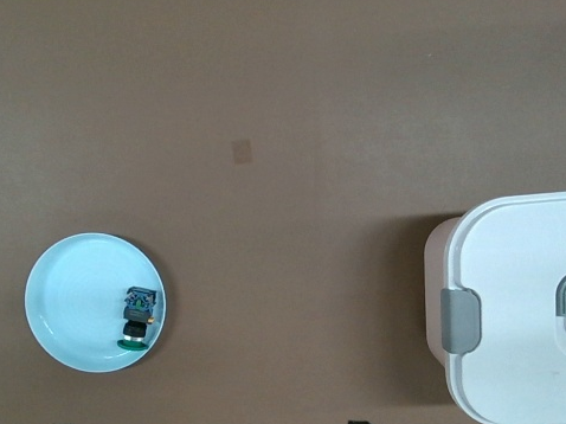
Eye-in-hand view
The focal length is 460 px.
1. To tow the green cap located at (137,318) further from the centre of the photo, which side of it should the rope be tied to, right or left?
Left
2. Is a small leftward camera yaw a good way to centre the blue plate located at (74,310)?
Yes
